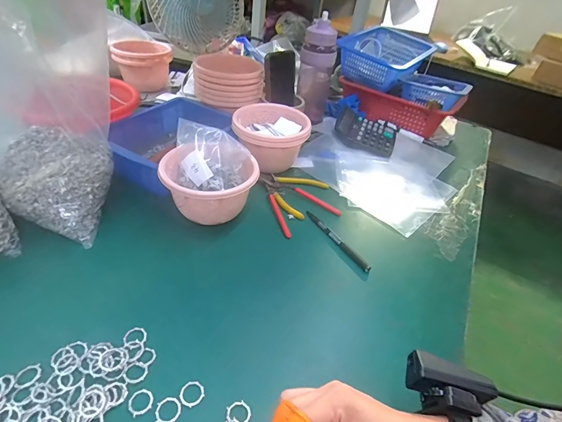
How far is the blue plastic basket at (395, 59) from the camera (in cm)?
88.9
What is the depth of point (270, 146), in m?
0.610
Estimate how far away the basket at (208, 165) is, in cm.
52.2
